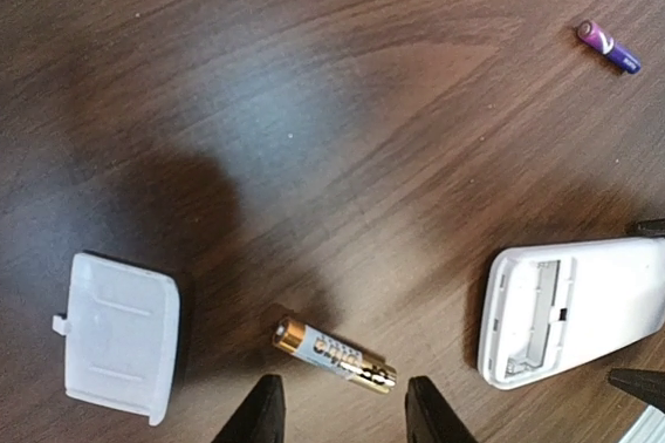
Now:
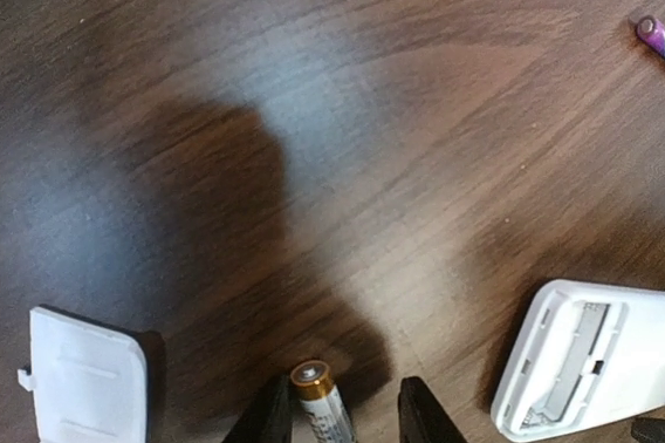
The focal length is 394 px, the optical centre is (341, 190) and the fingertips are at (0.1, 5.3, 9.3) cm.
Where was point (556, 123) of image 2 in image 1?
[509, 105]
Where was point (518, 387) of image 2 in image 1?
[493, 342]
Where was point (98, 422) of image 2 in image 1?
[126, 365]
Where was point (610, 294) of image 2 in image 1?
[561, 251]
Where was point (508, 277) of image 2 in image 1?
[476, 228]
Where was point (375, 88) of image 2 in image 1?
[364, 75]
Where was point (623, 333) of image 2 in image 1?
[577, 282]
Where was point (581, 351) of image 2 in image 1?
[546, 303]
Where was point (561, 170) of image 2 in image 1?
[515, 142]
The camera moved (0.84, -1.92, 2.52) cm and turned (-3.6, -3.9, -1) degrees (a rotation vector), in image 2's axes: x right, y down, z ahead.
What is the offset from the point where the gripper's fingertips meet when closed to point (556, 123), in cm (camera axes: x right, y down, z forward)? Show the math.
In image 1: (509, 105)
Lens distortion: large, but it mostly cancels out here
With the camera's turn undone = (509, 105) rotated by (3.6, 3.9, 1) degrees = (546, 79)
Shift in y = 79 - 123 = -44 px
Pixels from centre = 79 - 190 = -111 px
Depth = (focal length × move down - pixels from centre × move ahead) / shift = (394 × (-1.92) - (-111) × 2.52) / (-44) = (-756.48 - (-279.72)) / (-44) = -476.76 / (-44) = 10.8 cm
Right of the camera ≈ 6.6 cm
Down from the camera ≈ -2.0 cm
Offset = (right, down, depth) - fingertips = (6.6, -2.0, 10.8) - (0.1, 5.3, 9.3) = (6.5, -7.3, 1.5) cm
Between the fingers? no
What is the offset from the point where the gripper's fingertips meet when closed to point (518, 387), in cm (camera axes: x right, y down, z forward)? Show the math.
In image 1: (493, 342)
Lens distortion: too large to triangulate
Estimated depth ≈ 10.3 cm
Right of the camera ≈ 5.4 cm
Down from the camera ≈ 6.1 cm
Offset = (right, down, depth) - fingertips = (5.4, 6.1, 10.3) - (0.1, 5.3, 9.3) = (5.3, 0.8, 1.0) cm
Between the fingers? no
